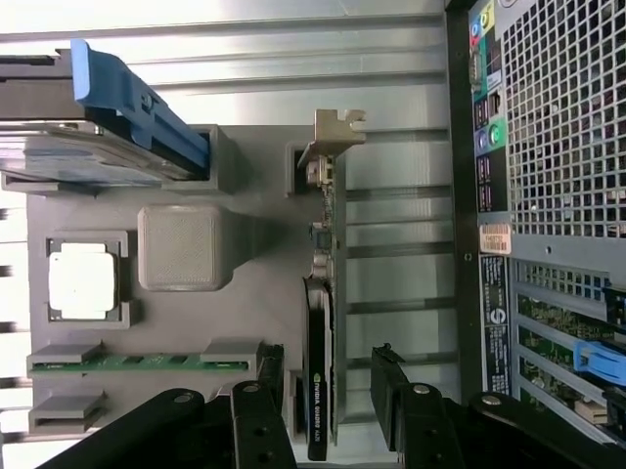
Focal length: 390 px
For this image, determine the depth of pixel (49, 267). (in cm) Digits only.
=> 26
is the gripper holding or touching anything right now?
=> The open jaws are on either side of an upright graphics card, but it's not clear that they're touching it.
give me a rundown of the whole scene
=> A grey fixture on a ribbed metal surface holds several computer parts, including a drive with a blue bracket, a green memory stick, a small square chip and an upright NVIDIA Quadro card. An open desktop computer case with a perforated metal panel sits along the right side. Two black gripper fingers reach in from the bottom edge.
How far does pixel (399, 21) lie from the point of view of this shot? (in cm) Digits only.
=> 26
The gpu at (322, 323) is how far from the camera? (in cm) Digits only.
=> 19
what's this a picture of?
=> A top-down view of a black robot gripper over a grey holder of computer parts, next to an open PC case.
